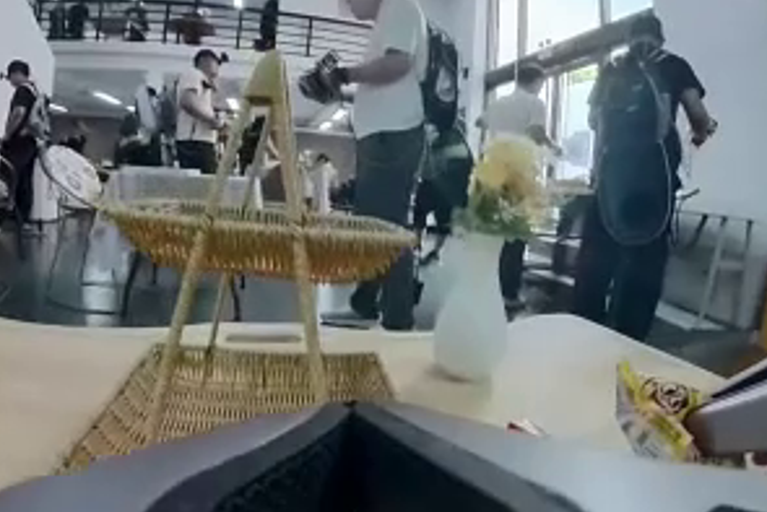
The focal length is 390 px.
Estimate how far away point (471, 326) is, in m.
0.488
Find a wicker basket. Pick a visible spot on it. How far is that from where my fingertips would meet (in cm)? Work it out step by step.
Where the fingertips would meet: at (369, 397), depth ≈ 11.0 cm
Wicker basket: at (248, 243), depth ≈ 22.8 cm
Ahead = object depth - fingertip depth = 22.8 - 11.0 = 11.8 cm
Right of the fingertips ≈ -6.4 cm
Down from the fingertips ≈ -3.8 cm
Straight-line distance = √(ahead² + right² + down²) = √(11.8² + (-6.4)² + (-3.8)²) = 14.0 cm
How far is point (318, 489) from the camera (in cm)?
8.3
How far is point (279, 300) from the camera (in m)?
2.117
